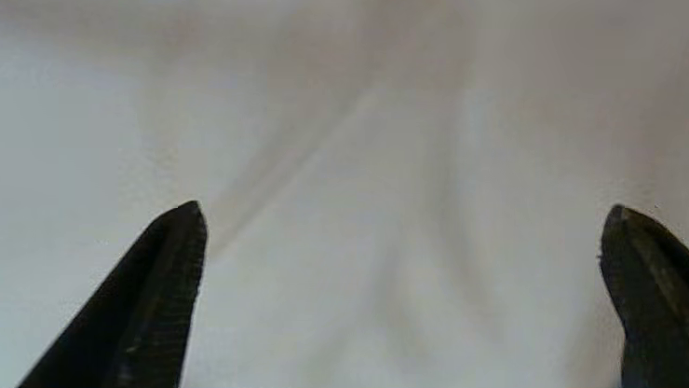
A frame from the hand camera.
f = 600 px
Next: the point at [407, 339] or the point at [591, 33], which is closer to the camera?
The point at [591, 33].
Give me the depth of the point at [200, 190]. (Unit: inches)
14.9in.
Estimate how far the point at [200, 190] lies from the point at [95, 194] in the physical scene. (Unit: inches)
3.0in.
